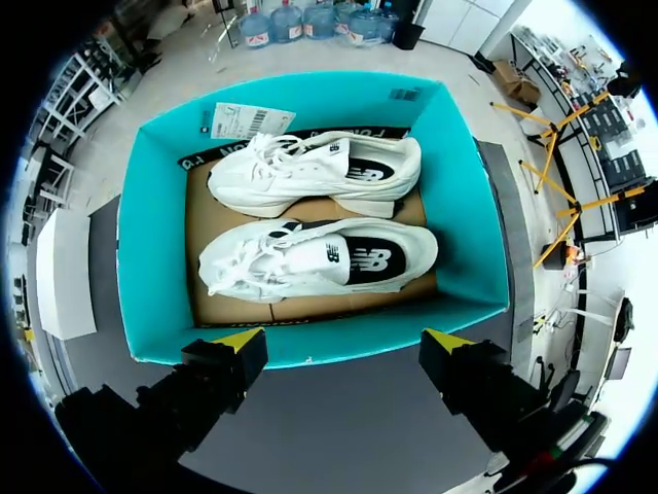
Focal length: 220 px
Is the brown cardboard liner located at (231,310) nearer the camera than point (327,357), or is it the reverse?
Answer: Point (327,357)
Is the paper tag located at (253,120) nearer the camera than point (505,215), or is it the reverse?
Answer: The paper tag located at (253,120)
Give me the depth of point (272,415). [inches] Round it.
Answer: ~11 in
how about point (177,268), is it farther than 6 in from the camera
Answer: Yes
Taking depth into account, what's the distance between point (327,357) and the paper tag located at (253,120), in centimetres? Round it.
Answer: ~29 cm
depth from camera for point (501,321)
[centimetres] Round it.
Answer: ~33 cm
